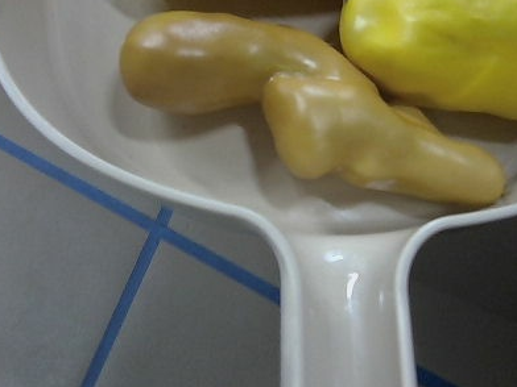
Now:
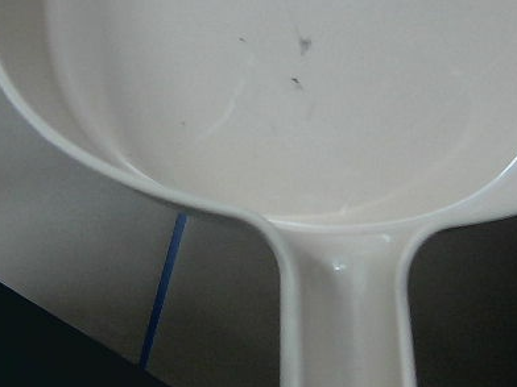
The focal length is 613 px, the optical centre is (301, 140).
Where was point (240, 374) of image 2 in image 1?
out of view
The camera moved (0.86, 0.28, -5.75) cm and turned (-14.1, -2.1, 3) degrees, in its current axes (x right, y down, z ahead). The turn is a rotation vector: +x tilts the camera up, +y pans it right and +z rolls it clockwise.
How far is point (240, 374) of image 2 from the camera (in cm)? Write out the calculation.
Match in image 1: out of view, so can't triangulate
Depth by eye ≈ 60.8 cm
